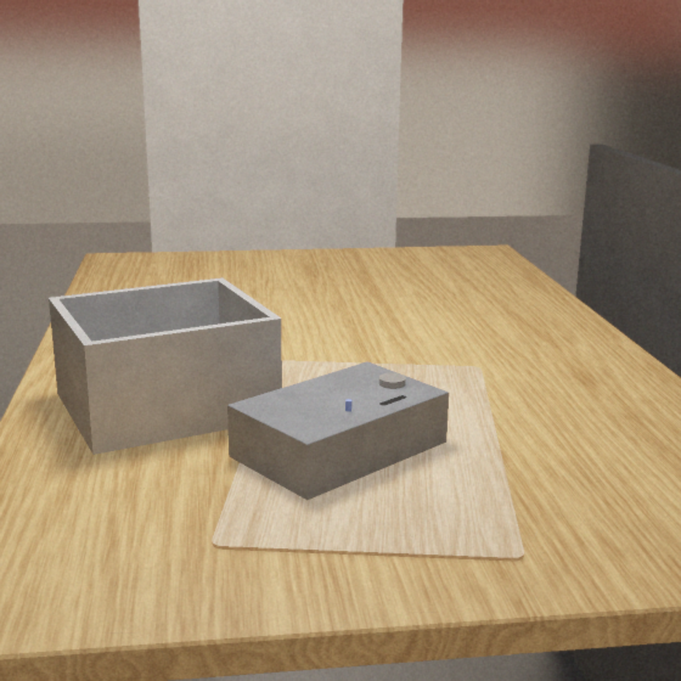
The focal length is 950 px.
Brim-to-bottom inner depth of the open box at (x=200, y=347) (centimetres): 9 cm
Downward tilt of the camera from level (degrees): 19 degrees
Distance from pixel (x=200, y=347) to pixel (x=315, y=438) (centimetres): 15 cm
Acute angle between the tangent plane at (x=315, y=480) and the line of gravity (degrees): 0 degrees
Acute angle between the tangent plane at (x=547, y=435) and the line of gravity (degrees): 90 degrees
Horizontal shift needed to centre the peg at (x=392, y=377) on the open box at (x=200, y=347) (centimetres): 22 cm
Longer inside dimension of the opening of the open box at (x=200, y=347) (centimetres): 16 cm
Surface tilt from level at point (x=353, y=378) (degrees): 0 degrees
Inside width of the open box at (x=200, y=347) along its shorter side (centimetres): 14 cm
